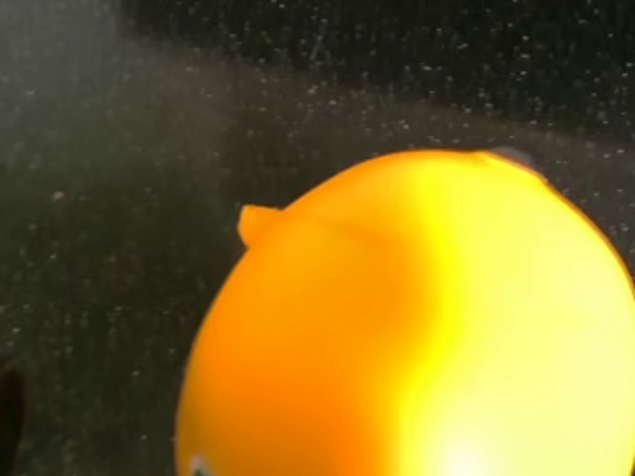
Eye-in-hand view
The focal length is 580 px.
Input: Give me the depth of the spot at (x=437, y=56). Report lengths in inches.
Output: 9.3 in
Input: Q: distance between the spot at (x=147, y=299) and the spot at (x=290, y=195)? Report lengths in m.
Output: 0.066 m
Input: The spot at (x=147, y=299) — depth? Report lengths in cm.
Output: 20.9 cm
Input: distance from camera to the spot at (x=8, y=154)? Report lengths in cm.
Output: 23.7 cm
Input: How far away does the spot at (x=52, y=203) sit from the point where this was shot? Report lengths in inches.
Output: 8.9 in
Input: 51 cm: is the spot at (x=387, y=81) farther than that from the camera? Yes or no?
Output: no
